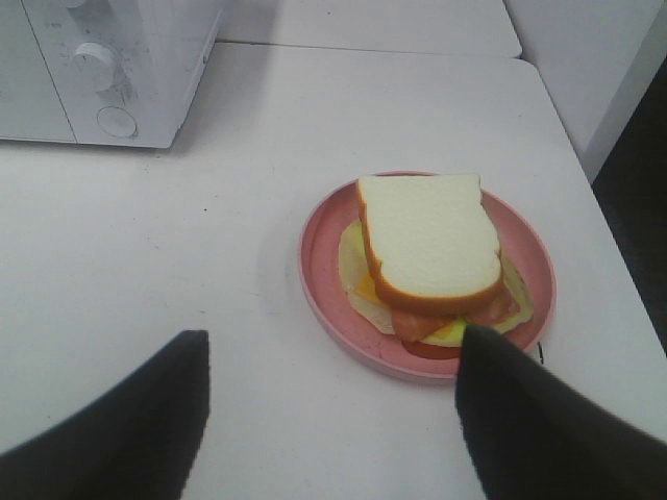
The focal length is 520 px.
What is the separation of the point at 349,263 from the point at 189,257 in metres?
0.140

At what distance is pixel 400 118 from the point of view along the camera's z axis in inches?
23.43

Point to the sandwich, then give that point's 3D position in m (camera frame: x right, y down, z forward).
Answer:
(429,250), at (0.071, 0.014, 0.385)

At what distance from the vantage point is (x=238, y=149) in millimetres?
545

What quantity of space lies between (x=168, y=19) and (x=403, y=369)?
0.369 meters

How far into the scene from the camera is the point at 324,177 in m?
0.524

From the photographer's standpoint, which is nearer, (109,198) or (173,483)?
(173,483)

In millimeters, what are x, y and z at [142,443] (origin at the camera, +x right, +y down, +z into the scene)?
(-29, 32, 80)

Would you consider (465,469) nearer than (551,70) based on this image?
Yes

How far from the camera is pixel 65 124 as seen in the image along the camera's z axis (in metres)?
0.495

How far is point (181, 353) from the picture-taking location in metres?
0.101

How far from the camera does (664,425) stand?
0.376m

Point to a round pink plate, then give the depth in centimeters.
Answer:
[318, 270], 43.1 centimeters

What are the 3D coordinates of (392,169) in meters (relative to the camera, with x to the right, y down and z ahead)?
(0.061, -0.064, 0.537)

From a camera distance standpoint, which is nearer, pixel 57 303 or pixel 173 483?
pixel 173 483

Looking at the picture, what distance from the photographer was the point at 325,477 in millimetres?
339

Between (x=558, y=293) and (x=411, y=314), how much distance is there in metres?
0.163

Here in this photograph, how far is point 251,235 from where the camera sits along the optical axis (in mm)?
469

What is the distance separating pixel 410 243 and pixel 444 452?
0.478 feet
